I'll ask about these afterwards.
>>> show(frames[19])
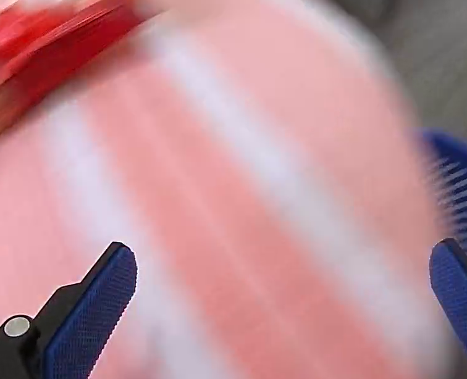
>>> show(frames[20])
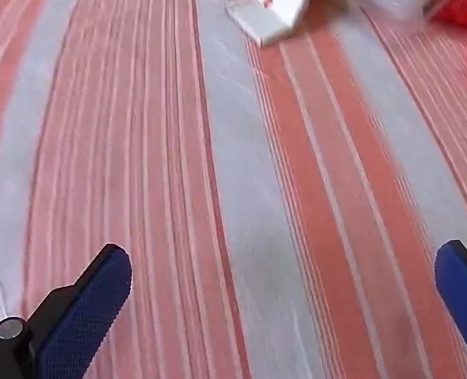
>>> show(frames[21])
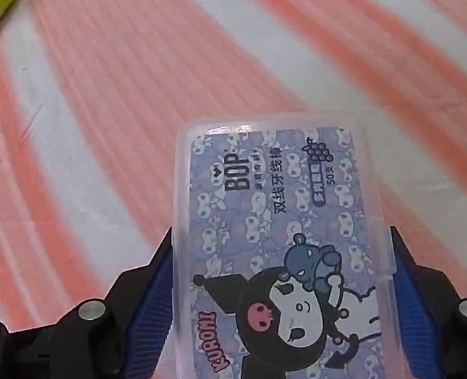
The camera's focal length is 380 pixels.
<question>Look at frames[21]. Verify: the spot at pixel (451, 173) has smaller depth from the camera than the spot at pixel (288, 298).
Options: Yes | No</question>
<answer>No</answer>
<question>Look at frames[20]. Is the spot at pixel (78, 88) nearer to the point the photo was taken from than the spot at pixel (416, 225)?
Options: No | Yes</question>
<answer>No</answer>
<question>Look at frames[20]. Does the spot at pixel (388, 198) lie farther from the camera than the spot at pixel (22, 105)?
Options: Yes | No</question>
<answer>No</answer>
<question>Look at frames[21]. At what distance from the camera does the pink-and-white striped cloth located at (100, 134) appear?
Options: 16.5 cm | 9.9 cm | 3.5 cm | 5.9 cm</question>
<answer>16.5 cm</answer>
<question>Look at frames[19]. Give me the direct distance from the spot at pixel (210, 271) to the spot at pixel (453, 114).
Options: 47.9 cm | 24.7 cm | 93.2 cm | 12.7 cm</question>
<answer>93.2 cm</answer>
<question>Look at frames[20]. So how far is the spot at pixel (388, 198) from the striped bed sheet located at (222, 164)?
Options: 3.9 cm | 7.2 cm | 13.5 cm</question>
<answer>7.2 cm</answer>
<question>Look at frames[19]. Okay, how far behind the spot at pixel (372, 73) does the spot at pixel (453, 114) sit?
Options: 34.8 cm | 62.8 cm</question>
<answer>62.8 cm</answer>
